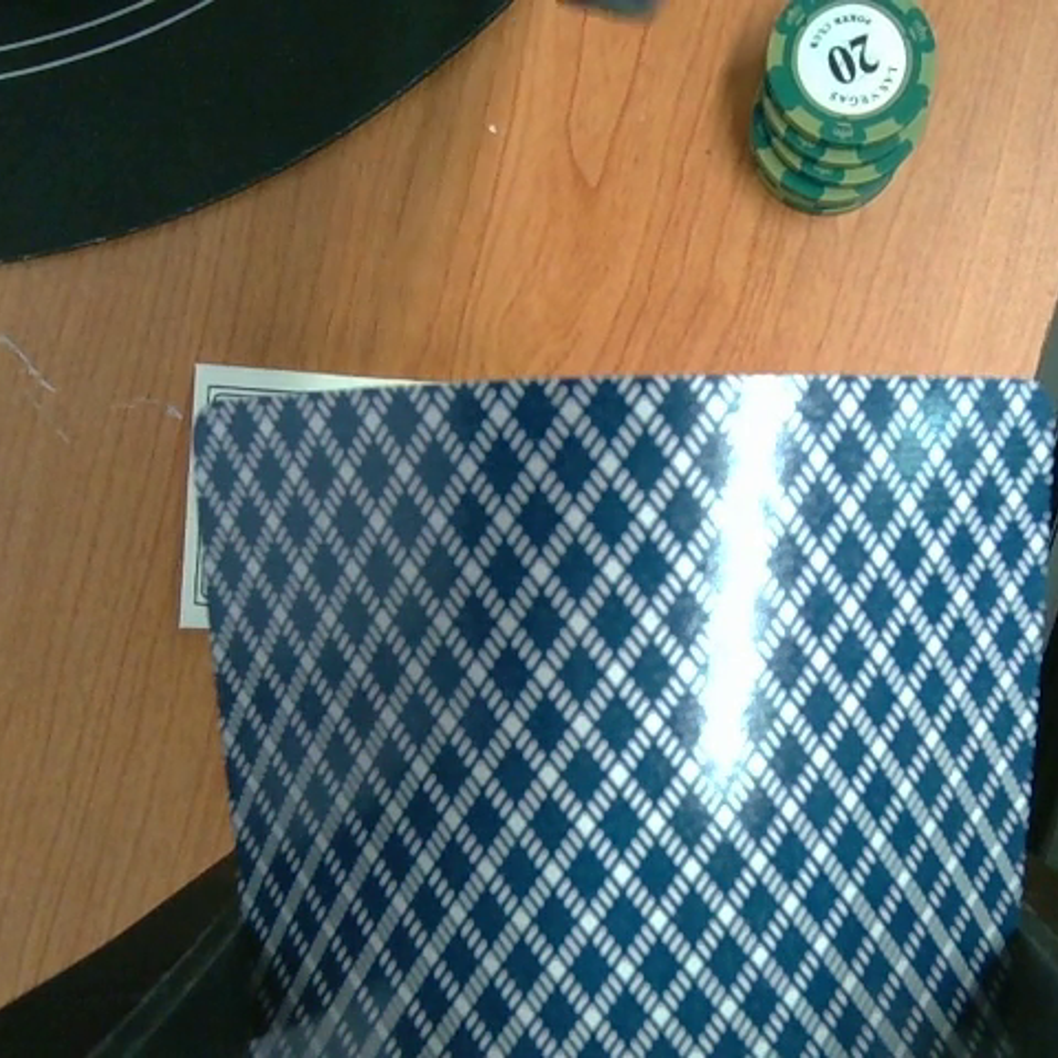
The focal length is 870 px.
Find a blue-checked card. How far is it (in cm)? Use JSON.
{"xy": [627, 688], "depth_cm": 5.3}
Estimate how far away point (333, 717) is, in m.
0.059
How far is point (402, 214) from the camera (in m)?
0.224
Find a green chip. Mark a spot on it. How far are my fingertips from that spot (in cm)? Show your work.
Where the fingertips would meet: at (632, 844), depth: about 9.5 cm
Green chip: at (851, 65), depth: about 20.1 cm
Forward = object depth - fingertip depth = 20.1 - 9.5 = 10.6 cm
Right of the fingertips: about 5.2 cm
Down from the fingertips: about -14.4 cm
Straight-line distance = sqrt(forward^2 + right^2 + down^2) = sqrt(10.6^2 + 5.2^2 + (-14.4)^2) = 18.6 cm
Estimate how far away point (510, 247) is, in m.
0.224
